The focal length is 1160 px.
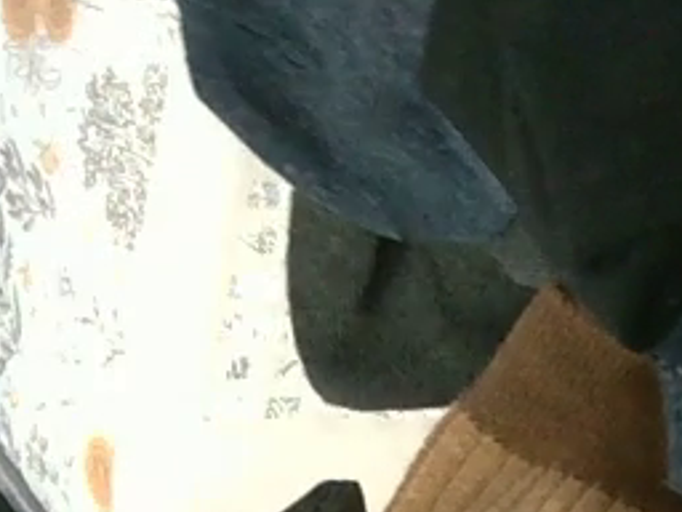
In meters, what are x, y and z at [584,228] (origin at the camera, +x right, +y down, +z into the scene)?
(0.035, -0.004, 0.162)

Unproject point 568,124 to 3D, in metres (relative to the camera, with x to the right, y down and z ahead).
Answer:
(0.033, -0.019, 0.163)

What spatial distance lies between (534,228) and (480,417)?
3.6cm

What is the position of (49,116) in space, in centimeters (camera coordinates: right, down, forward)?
(-12.6, -6.1, 55.2)

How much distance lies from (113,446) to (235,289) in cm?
28.7

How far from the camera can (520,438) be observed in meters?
0.185

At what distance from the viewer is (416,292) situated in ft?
0.830

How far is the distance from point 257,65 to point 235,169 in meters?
0.024

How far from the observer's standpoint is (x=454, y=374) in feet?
0.838

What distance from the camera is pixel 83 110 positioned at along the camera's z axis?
525 mm

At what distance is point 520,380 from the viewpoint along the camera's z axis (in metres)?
0.192

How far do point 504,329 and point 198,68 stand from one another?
81 mm

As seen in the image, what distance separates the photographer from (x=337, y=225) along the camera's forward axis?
24.3 centimetres

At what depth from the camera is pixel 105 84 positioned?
1.666 feet

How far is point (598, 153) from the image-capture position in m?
0.159

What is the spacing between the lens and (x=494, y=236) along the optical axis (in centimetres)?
22.5
